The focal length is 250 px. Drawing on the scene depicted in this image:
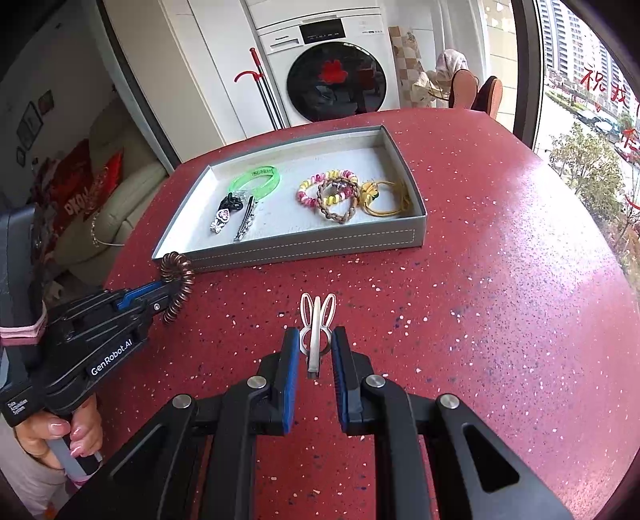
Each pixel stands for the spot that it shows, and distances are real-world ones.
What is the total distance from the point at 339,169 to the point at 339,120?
0.216 meters

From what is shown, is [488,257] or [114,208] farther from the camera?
[114,208]

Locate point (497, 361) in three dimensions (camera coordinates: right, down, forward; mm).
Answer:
(133, 64, 132)

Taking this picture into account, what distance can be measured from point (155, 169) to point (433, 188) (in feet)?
4.177

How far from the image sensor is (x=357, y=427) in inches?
2.45

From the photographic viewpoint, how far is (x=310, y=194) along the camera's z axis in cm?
28.1

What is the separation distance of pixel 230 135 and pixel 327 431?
1.261 meters

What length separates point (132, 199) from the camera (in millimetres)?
838

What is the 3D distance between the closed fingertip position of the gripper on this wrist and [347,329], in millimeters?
58

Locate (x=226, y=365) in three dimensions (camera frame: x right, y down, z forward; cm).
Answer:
(-7.2, 7.7, 18.6)

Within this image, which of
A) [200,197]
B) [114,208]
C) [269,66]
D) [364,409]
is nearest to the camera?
[364,409]

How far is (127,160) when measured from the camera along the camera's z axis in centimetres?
106.5

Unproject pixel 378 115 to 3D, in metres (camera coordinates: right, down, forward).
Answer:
(0.132, -0.319, 0.411)

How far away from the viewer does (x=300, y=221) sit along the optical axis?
0.260 meters

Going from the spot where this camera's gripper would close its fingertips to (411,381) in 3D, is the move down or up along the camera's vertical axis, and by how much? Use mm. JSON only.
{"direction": "down", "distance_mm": 37}

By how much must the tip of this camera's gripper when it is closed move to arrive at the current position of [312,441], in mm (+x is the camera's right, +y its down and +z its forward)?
(-1, 77, 8)

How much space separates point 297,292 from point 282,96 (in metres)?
1.231

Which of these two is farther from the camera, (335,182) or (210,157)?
(210,157)

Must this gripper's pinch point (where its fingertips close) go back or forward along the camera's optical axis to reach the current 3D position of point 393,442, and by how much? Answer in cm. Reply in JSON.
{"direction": "back", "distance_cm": 8.1}

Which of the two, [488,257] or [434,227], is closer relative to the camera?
[488,257]

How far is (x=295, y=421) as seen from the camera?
149 millimetres

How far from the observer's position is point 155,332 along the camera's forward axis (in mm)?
226

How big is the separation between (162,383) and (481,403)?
268 mm

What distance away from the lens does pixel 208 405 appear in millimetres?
66

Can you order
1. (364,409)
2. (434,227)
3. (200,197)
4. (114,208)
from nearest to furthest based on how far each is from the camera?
1. (364,409)
2. (434,227)
3. (200,197)
4. (114,208)

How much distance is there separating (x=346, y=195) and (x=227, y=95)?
1.248 m

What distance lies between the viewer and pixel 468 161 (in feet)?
0.878
